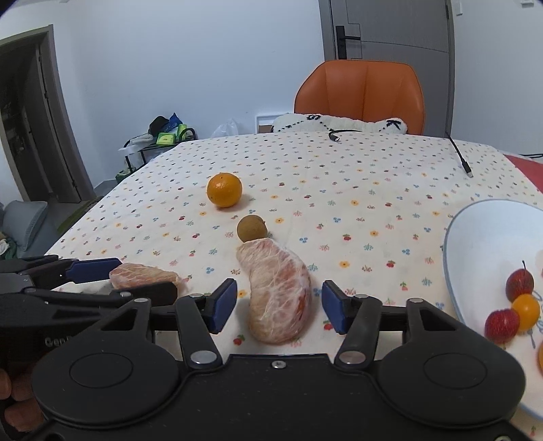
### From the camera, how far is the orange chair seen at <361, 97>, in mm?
around 788 mm

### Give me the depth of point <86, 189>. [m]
around 2.15 m

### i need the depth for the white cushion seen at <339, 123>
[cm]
around 77 cm

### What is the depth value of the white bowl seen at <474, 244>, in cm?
around 15 cm

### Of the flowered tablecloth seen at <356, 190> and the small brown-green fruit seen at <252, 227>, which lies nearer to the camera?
the small brown-green fruit

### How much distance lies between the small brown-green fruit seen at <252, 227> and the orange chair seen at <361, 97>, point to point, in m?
around 0.80 m

